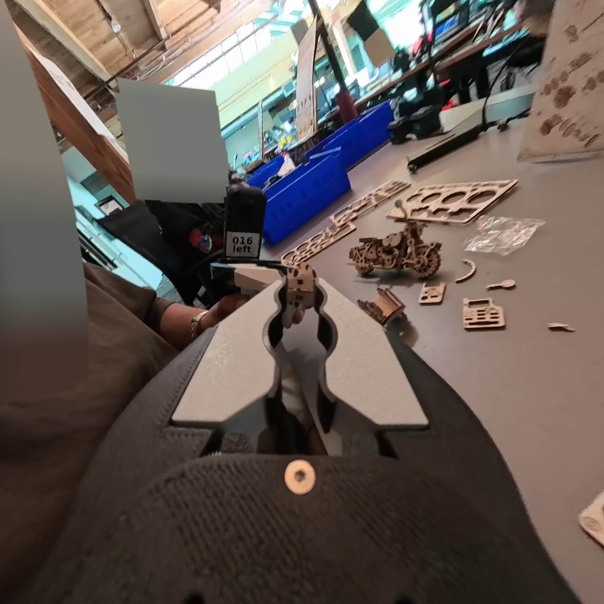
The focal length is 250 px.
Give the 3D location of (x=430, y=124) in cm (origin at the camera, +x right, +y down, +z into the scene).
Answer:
(34.3, -47.3, 67.4)

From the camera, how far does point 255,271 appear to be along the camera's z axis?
0.203 m

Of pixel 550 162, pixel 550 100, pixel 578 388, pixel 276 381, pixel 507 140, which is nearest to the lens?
pixel 276 381

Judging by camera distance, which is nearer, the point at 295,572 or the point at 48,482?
the point at 295,572

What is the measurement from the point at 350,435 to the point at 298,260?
46.4 cm

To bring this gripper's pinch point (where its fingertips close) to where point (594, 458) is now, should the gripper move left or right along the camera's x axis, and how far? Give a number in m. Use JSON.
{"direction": "right", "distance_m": 0.151}

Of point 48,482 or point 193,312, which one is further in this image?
point 193,312

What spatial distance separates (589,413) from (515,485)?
152 mm

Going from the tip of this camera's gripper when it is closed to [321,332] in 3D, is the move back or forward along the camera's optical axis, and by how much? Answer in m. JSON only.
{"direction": "back", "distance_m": 0.042}

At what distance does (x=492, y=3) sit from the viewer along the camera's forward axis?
4.872ft

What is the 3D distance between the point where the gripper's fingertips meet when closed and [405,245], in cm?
20.4

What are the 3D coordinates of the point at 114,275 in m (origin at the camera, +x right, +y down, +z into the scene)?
(-0.272, -0.039, 0.368)

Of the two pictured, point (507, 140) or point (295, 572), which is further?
point (507, 140)

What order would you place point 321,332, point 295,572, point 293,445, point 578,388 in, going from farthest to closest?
point 293,445, point 578,388, point 321,332, point 295,572

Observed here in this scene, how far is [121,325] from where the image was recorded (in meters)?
0.281

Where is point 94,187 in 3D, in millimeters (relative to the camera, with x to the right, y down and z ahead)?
(-3938, -2180, 4817)

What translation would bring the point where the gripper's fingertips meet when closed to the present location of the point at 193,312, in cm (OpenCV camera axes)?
(-17.7, 3.2, 26.0)

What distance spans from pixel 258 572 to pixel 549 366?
0.711 ft

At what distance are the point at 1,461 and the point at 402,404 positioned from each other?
0.690 ft

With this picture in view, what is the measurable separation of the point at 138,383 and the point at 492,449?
278mm

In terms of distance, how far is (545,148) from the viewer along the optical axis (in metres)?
0.322

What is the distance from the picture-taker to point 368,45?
7.332 feet

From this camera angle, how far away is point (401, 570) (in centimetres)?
3.9

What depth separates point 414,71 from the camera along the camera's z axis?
77.48 inches

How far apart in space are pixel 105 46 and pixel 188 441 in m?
6.464

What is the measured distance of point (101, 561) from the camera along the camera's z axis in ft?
0.131

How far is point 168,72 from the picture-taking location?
15.502 ft
